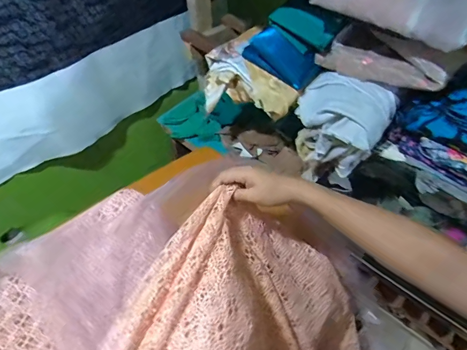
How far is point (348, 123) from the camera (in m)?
0.65
